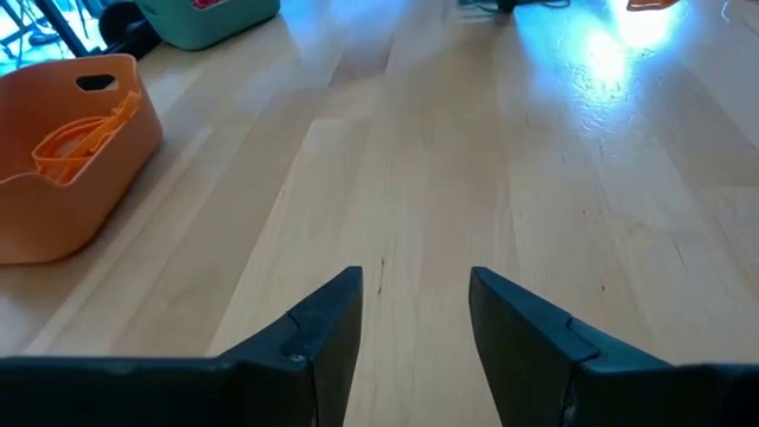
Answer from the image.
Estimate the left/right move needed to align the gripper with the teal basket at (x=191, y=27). 20.7 cm to the left
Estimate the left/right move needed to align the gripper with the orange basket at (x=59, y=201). 18.0 cm to the left
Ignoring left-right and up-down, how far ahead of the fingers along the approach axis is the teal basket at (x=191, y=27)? 33.5 cm
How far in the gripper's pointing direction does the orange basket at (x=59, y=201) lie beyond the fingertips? 9.3 cm
